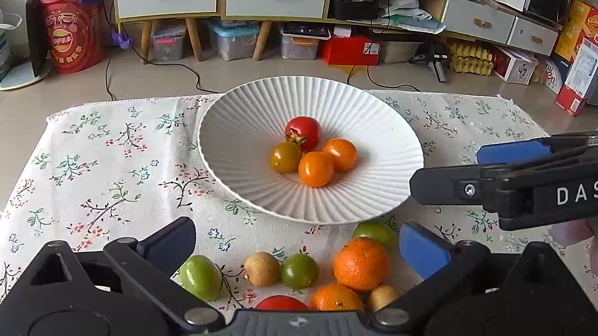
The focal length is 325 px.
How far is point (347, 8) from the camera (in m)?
1.110
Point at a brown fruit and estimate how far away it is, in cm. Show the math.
Pixel: (263, 268)
Edge pixels: (245, 270), (281, 270)
Span in pixels = 281 - 245 = 36 px
Physical span ~ 2.5 cm
Depth = focal length * physical span / span in pixels = 325 * 2.5 / 36 = 22.6 cm
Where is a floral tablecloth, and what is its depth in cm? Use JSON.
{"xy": [103, 163], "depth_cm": 28.6}
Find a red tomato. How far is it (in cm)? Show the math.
Pixel: (305, 131)
Edge pixels: (289, 120), (319, 142)
Span in pixels = sqrt((319 - 289)**2 + (142 - 120)**2) = 37 px
Physical span ~ 3.5 cm
Depth = focal length * physical span / span in pixels = 325 * 3.5 / 37 = 30.7 cm
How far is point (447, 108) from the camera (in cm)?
44.8
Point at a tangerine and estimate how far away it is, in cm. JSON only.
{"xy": [361, 264], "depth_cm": 20.3}
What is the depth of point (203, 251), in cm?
23.4
